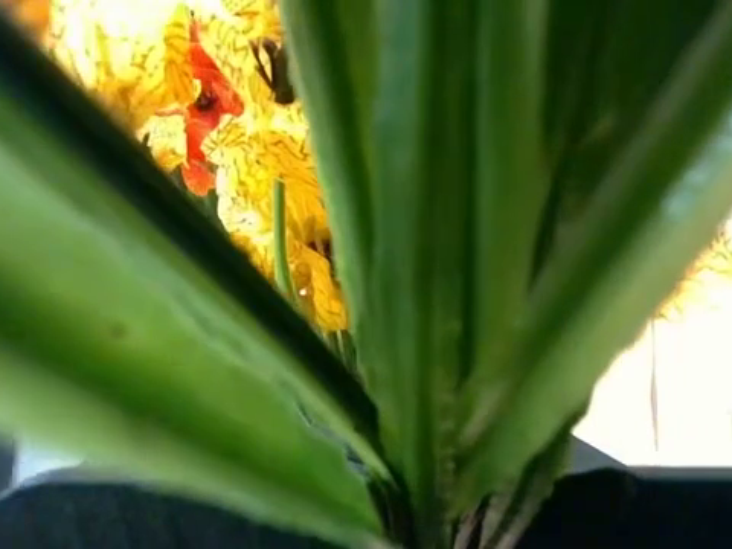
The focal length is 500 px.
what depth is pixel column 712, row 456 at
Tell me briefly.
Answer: The distance from the camera to pixel column 712, row 456 is 28.2 centimetres.
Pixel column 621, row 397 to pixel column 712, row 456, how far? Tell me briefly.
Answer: The distance separating pixel column 621, row 397 and pixel column 712, row 456 is roughly 5.9 centimetres.
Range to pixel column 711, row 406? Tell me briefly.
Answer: The depth of pixel column 711, row 406 is 30.5 centimetres.
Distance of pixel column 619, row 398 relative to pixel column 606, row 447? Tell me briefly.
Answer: Between pixel column 606, row 447 and pixel column 619, row 398, the distance is 3.9 centimetres.
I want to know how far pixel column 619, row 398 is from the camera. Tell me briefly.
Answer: The camera is separated from pixel column 619, row 398 by 32.6 centimetres.
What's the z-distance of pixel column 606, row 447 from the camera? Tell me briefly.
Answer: The estimated depth of pixel column 606, row 447 from the camera is 30.4 centimetres.
